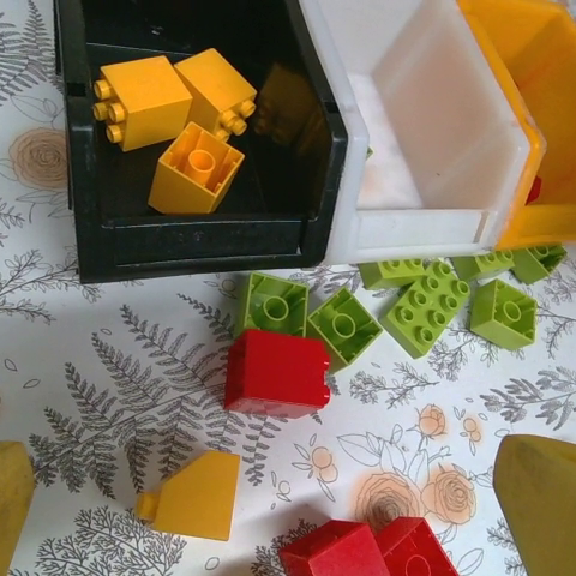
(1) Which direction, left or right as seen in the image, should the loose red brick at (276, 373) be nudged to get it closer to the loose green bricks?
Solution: Right.
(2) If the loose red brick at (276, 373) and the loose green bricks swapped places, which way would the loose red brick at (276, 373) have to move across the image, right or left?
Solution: Right.
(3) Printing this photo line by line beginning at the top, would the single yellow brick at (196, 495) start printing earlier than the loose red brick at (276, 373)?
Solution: No.
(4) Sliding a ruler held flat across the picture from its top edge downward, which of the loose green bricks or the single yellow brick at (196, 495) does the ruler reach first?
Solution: The loose green bricks.
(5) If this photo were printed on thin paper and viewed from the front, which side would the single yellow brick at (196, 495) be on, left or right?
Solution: Left.
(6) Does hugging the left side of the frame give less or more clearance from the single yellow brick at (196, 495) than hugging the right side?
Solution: Less.
